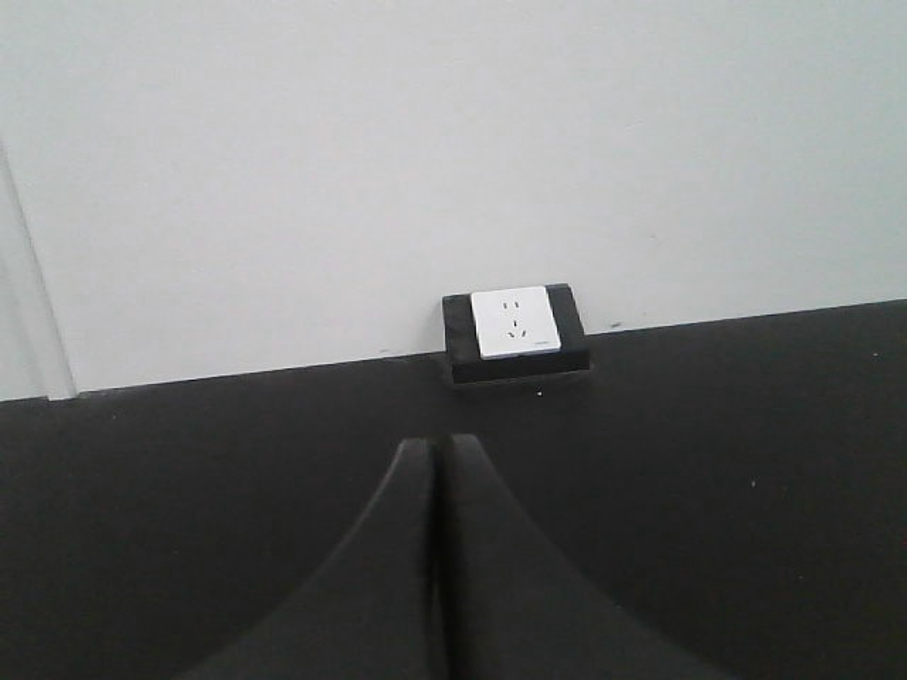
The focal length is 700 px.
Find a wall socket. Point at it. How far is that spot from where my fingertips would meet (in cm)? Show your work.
Where the fingertips would meet: pixel (439, 480), depth ≈ 12.0 cm
Wall socket: pixel (515, 318), depth ≈ 76.6 cm
Forward = object depth − fingertip depth = 76.6 − 12.0 = 64.6 cm
Right of the fingertips ≈ 8.4 cm
Down from the fingertips ≈ -1.8 cm
Distance = √(forward² + right² + down²) = √(64.6² + 8.4² + (-1.8)²) = 65.2 cm
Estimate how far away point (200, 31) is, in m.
0.672
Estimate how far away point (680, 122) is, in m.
0.752
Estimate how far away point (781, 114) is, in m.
0.758
